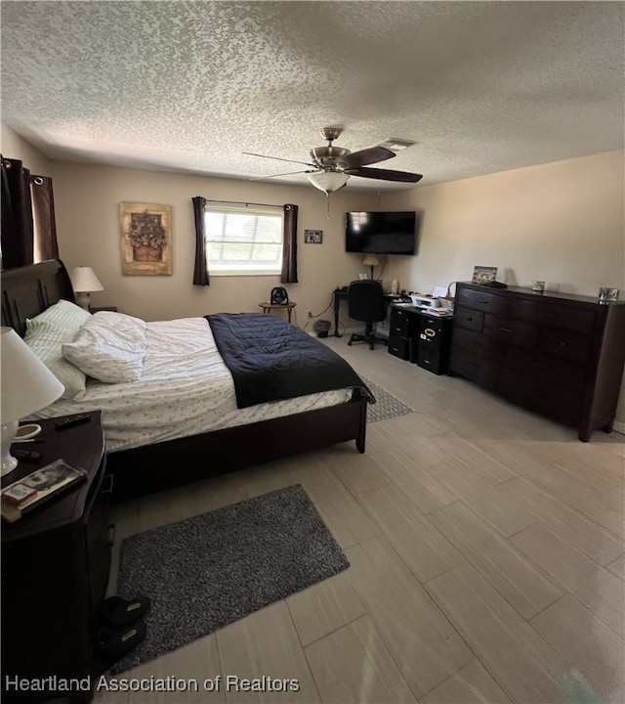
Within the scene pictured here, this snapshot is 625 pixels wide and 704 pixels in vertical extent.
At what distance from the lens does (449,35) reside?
4.62 ft

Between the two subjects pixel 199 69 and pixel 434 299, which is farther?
pixel 434 299

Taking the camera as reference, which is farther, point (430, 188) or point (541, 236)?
point (430, 188)

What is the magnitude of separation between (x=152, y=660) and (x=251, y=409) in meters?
1.24

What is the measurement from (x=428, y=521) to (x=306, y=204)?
4.65m

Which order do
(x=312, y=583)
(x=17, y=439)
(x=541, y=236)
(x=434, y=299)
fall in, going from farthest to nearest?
(x=434, y=299)
(x=541, y=236)
(x=312, y=583)
(x=17, y=439)

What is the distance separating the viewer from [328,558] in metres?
1.76

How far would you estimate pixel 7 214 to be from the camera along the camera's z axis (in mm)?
2303

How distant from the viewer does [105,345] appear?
218 cm

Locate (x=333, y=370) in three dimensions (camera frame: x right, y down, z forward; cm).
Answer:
(15, 13, 248)

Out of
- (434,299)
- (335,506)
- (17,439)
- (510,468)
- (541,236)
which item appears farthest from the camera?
(434,299)

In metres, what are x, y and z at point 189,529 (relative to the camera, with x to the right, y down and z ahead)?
(-0.68, 0.98, 1.93)

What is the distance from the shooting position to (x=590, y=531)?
1.99 m

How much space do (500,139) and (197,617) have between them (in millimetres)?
3632

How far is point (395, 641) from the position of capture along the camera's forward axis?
141 cm

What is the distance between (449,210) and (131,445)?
4565 mm

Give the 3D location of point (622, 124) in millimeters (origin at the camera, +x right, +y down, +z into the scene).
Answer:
(2070, -1516, 2336)

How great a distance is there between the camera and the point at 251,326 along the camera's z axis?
11.3ft

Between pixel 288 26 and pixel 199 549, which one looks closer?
pixel 288 26

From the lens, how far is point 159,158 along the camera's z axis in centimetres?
362

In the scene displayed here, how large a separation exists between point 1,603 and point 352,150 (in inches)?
138

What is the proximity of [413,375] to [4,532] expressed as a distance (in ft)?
12.9

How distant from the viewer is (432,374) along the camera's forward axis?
436 cm
